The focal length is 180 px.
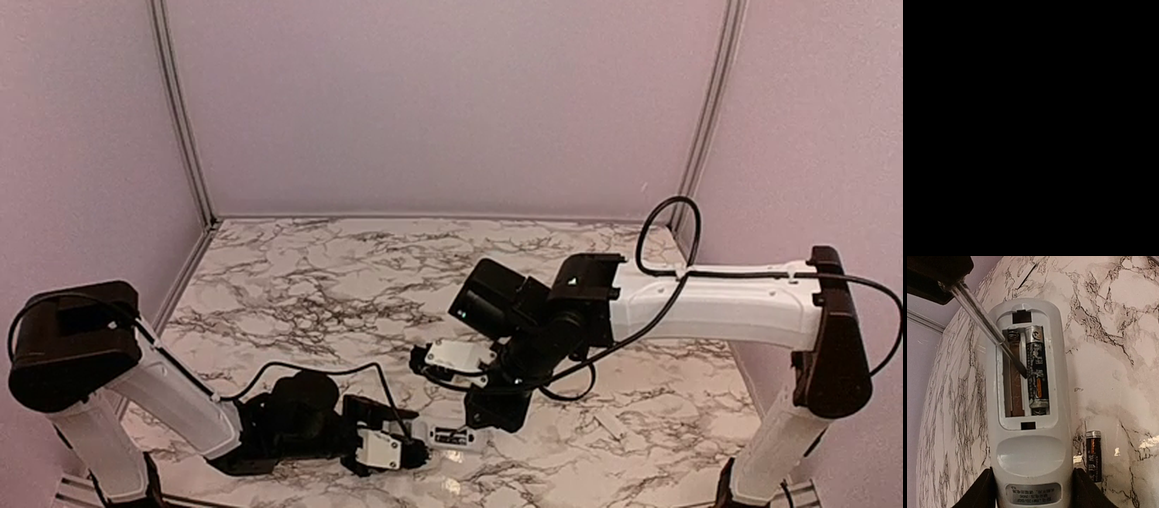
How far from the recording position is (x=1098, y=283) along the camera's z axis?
0.15m

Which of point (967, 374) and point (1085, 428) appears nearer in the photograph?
point (1085, 428)

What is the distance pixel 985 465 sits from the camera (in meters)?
0.19

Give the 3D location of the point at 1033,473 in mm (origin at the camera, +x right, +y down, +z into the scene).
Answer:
(0, 43, 76)

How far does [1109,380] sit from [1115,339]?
33mm

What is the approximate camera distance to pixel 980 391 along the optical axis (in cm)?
24.9

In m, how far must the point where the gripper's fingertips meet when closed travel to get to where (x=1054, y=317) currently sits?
0.09

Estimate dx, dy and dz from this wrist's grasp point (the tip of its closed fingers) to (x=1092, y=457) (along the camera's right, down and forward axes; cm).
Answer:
(3.6, -0.9, 0.6)

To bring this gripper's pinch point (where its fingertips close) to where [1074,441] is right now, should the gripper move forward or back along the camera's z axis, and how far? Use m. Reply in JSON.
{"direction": "forward", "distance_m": 0.029}

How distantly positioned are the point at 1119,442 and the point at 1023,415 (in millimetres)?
63

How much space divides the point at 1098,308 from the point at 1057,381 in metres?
0.10

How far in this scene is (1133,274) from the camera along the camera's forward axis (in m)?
0.12

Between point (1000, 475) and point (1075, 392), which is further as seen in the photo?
point (1075, 392)

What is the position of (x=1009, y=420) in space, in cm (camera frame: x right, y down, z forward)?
(-1.1, 1.8, 8.3)

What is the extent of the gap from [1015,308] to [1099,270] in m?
0.13

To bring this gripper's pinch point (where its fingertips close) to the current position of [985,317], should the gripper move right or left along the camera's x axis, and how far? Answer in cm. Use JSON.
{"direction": "left", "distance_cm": 2.2}

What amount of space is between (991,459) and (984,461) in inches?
4.94

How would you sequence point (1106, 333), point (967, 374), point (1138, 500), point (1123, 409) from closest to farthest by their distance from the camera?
1. point (1138, 500)
2. point (1123, 409)
3. point (1106, 333)
4. point (967, 374)

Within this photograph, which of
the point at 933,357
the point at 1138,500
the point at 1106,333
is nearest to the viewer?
the point at 1138,500

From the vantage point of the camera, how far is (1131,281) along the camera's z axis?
12.3cm

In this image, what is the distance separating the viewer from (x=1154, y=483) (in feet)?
0.24

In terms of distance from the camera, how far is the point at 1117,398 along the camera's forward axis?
0.11 meters

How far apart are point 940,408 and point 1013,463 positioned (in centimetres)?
37.0

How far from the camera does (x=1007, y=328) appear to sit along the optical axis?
0.297 ft

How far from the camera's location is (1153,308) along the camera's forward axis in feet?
0.34

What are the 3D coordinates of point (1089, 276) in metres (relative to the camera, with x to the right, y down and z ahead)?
(0.062, -0.114, 0.162)

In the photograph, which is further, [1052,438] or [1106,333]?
[1106,333]
